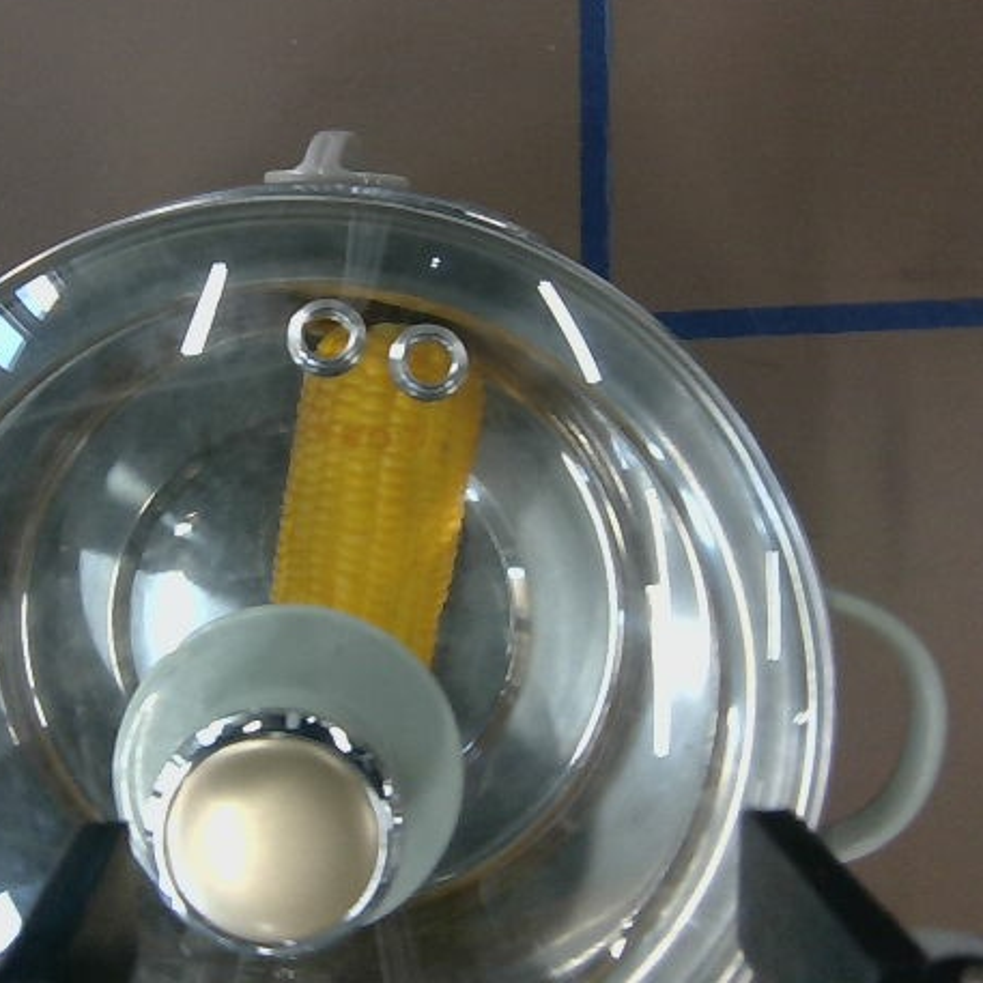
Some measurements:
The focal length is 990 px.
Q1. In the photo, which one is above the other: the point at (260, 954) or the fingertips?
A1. the fingertips

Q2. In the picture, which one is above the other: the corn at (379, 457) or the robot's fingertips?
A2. the corn at (379, 457)

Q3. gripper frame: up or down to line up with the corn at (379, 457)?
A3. up

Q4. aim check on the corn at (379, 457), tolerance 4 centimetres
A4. no

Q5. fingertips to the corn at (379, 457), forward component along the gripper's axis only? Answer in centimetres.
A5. ~10.8 centimetres

